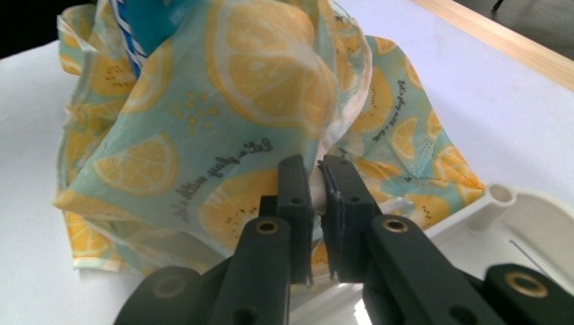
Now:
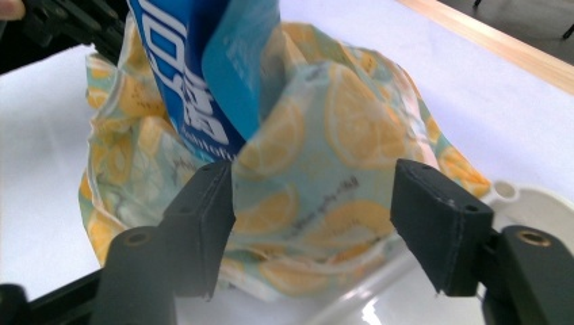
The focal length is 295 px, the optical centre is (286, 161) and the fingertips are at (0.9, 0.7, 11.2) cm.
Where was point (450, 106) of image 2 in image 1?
[452, 105]
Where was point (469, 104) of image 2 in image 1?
[472, 104]
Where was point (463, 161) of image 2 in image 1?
[462, 164]
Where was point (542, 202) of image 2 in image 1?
[541, 208]
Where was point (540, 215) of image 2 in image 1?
[540, 223]
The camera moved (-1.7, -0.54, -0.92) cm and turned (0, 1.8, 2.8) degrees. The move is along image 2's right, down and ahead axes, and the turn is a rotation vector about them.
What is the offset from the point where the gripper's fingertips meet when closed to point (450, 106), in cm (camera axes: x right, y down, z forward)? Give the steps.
Same point in image 1: (452, 105)
Lens distortion: small
With the camera's turn undone = (452, 105) rotated by (0, -1.8, -2.8) degrees = (437, 98)
Shift in x = 437 - 450 = -13 px
Pixels from centre = 437 - 286 = 151 px
Depth = (focal length × move right - pixels from centre × move ahead) / shift = (295 × (-1.7) - 151 × (-0.92)) / (-13) = (-501.5 - (-138.92)) / (-13) = -362.58 / (-13) = 27.9 cm
Right of the camera = (x - centre x) × depth / focal length = (450 - 286) × 27.9 / 295 = 15.5 cm
Down from the camera = (y - centre y) × depth / focal length = (106 - 161) × 27.9 / 295 = -5.2 cm
Offset = (right, down, depth) - fingertips = (15.5, -5.2, 27.9) - (0.9, 0.7, 11.2) = (14.6, -5.9, 16.7) cm
Between the fingers? no
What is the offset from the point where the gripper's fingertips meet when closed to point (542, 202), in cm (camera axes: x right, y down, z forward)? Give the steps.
Same point in image 1: (541, 208)
Lens distortion: small
With the camera's turn undone = (541, 208) rotated by (0, -1.8, -2.8) degrees = (527, 195)
Shift in x = 527 - 542 = -15 px
Pixels from centre = 527 - 286 = 241 px
Depth = (focal length × move right - pixels from centre × move ahead) / shift = (295 × (-1.7) - 241 × (-0.92)) / (-15) = (-501.5 - (-221.72)) / (-15) = -279.78 / (-15) = 18.7 cm
Right of the camera ≈ 16.4 cm
Down from the camera ≈ 2.6 cm
Offset = (right, down, depth) - fingertips = (16.4, 2.6, 18.7) - (0.9, 0.7, 11.2) = (15.5, 1.9, 7.5) cm
Between the fingers? no
